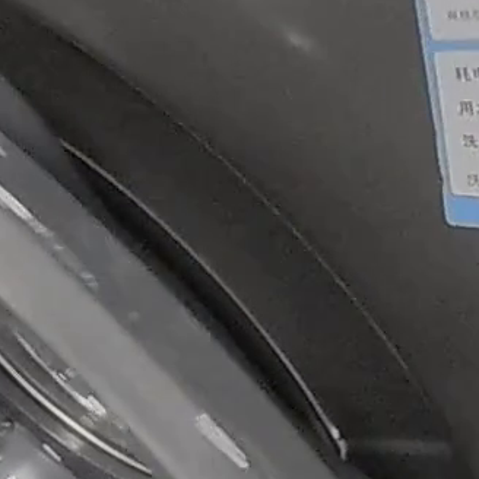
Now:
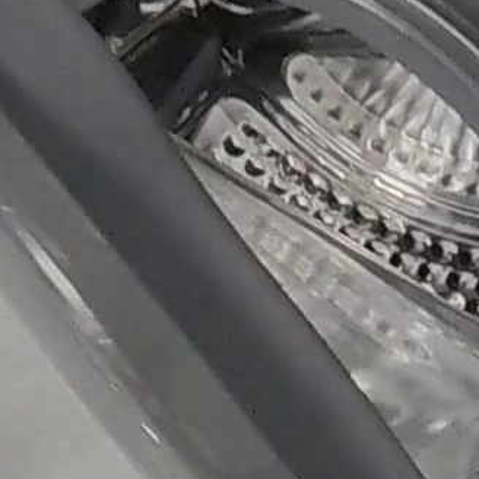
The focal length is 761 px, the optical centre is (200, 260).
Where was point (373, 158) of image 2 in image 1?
hidden
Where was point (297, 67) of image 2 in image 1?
hidden
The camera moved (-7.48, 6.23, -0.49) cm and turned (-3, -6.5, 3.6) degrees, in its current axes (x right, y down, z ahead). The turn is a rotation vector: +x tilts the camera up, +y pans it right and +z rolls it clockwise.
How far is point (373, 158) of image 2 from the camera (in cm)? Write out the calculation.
Same point in image 1: hidden, so can't triangulate
Depth ≈ 62.6 cm
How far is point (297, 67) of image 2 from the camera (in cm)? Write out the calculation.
Same point in image 1: hidden, so can't triangulate
Depth ≈ 63.2 cm
